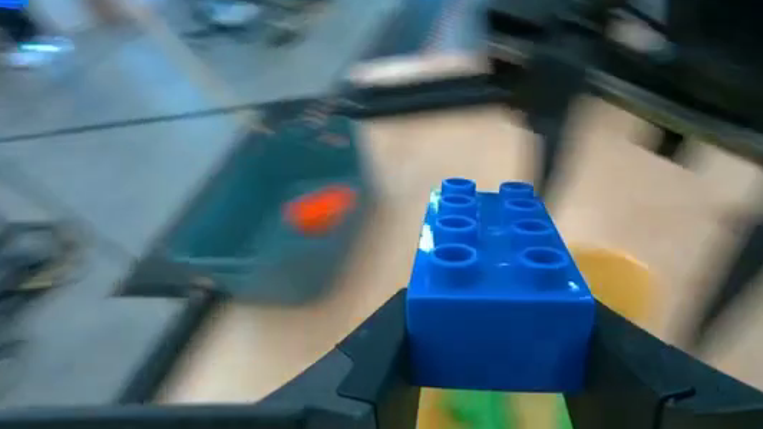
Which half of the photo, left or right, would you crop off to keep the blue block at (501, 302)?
Left

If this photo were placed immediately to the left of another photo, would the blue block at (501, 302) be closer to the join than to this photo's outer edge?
Yes

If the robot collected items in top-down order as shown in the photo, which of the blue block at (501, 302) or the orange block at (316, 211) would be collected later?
The blue block

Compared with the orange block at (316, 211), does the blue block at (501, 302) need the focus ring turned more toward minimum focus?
Yes

